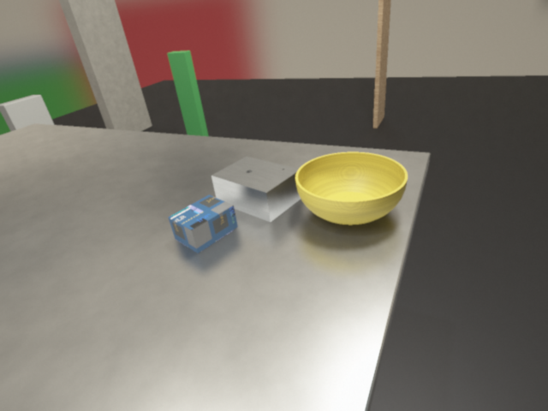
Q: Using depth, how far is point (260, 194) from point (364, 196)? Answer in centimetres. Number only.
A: 17.4
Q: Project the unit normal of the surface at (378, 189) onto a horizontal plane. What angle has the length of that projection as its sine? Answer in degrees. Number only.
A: 43
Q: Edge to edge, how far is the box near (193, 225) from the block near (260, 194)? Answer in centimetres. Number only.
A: 3.4
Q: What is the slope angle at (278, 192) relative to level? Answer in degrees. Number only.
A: 90
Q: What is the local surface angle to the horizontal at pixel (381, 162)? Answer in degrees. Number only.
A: 85
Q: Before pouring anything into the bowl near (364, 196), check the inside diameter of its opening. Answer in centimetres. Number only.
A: 15.5
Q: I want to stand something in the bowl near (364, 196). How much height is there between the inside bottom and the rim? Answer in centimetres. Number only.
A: 5.8
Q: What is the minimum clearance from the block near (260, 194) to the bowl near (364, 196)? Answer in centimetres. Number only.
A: 0.6
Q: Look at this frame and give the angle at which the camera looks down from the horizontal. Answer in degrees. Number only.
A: 31
